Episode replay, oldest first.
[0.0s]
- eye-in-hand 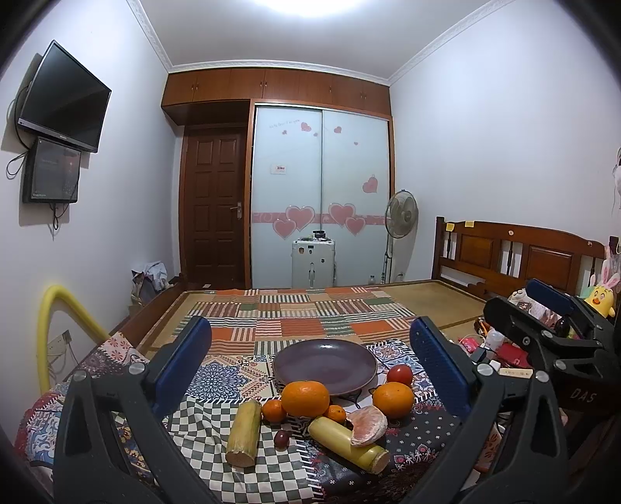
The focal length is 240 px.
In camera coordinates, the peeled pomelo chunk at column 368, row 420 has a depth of 0.24m.
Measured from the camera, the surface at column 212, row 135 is 2.60m away.
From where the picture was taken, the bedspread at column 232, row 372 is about 0.41m away.
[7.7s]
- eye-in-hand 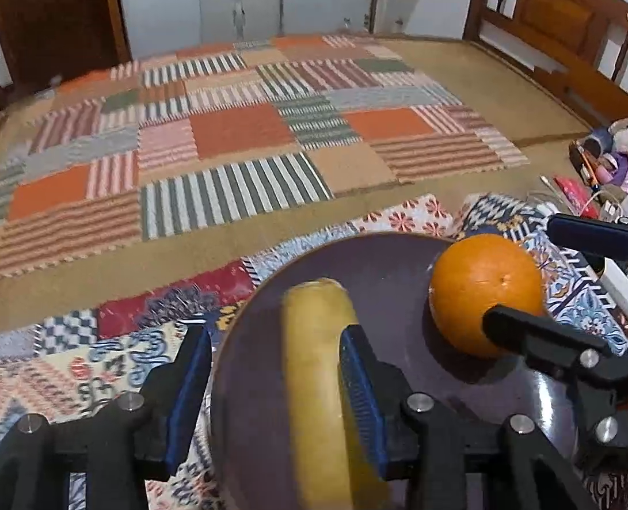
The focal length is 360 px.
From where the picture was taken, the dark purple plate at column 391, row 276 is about 0.20m away.
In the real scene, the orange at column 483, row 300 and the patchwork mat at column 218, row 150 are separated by 0.55m, point to point.
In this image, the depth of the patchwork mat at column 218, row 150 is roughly 0.60m.
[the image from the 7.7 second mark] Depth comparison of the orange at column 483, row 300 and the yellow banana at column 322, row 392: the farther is the orange.
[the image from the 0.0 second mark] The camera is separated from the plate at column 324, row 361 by 0.44m.
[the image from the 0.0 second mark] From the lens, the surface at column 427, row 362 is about 0.10m away.
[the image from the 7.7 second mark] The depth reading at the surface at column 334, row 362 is 0.13m.
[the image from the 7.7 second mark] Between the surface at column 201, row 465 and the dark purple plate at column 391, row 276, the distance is 0.14m.
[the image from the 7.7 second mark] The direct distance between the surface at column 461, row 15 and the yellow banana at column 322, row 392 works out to 1.82m.
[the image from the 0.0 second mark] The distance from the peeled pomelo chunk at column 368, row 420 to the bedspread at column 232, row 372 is 0.28m.
